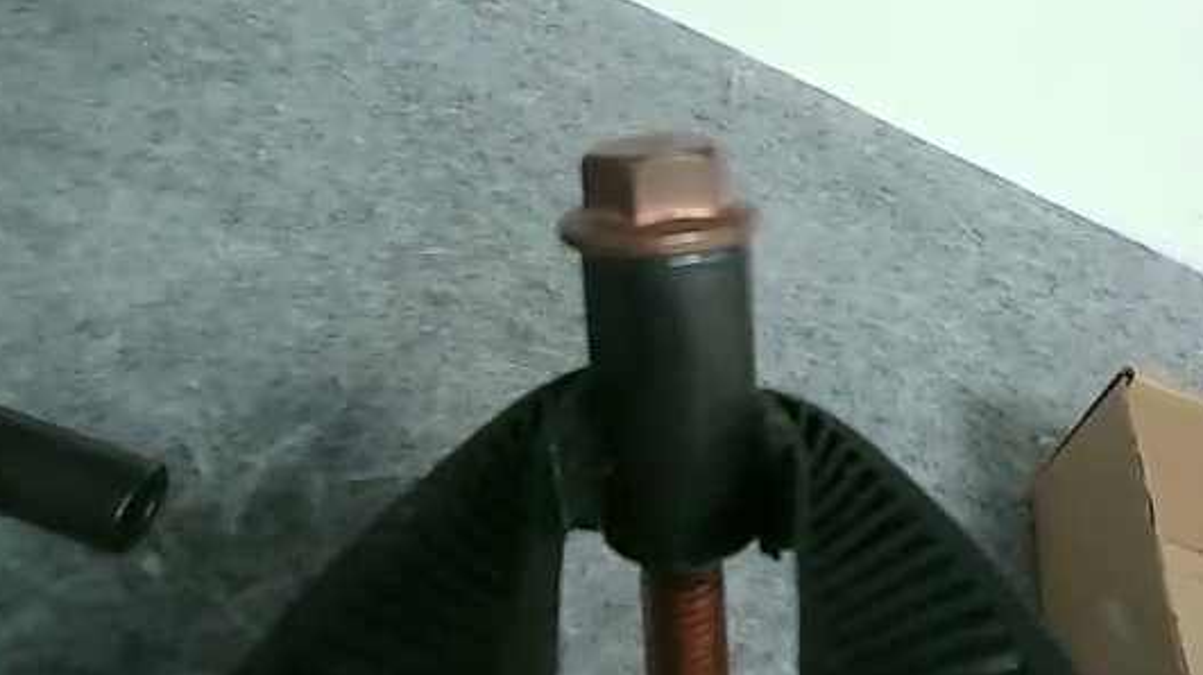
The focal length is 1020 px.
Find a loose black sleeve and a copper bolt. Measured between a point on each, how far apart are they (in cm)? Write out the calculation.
Loose black sleeve: at (73, 476), depth ≈ 18.7 cm
Copper bolt: at (653, 189), depth ≈ 10.9 cm
Difference across the image ≈ 12.4 cm
Depth difference = 18.7 − 10.9 = 7.8 cm
Distance = √(difference across the image² + depth difference²) = √(12.4² + 7.8²) = 14.6 cm
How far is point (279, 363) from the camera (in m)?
0.239
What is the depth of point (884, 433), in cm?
29.0
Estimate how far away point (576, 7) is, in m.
0.436
